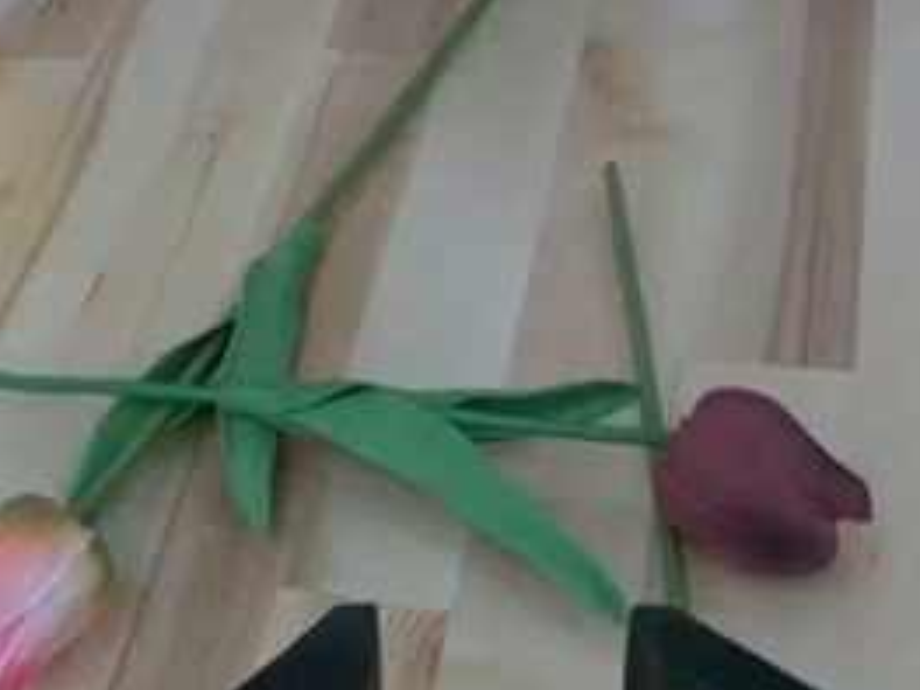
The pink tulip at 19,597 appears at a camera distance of 26.1 cm.
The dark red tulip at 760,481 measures 4.5 cm across.
